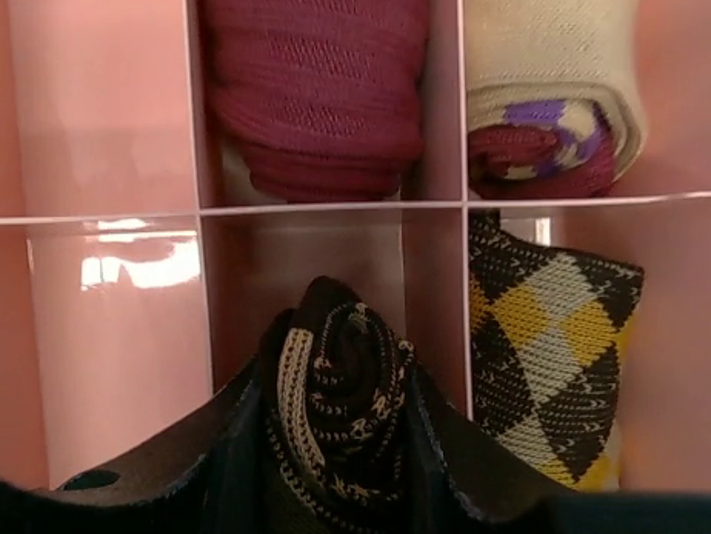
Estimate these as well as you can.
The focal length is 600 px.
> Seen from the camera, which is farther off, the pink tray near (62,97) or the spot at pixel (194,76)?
The pink tray near (62,97).
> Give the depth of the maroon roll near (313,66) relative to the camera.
13.9 cm.
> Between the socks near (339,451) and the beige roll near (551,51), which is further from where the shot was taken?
The beige roll.
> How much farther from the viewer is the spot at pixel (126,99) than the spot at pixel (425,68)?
3.6 cm.
